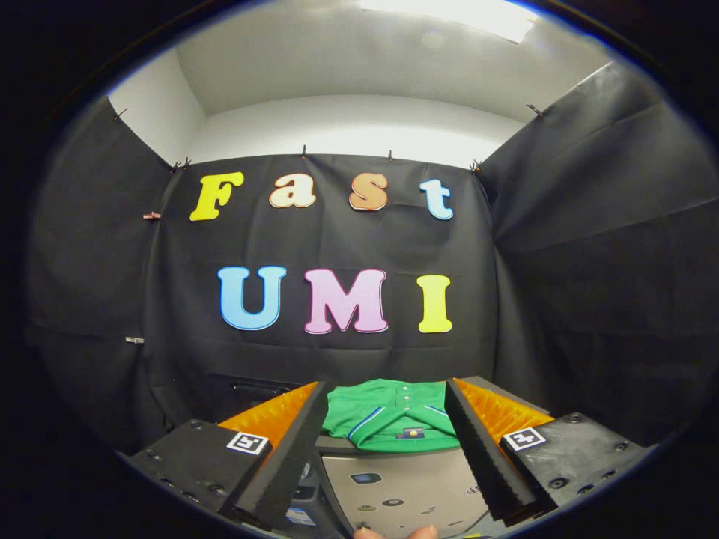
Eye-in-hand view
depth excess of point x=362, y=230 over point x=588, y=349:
66 centimeters
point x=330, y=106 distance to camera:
146 centimeters
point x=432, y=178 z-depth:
129 centimeters
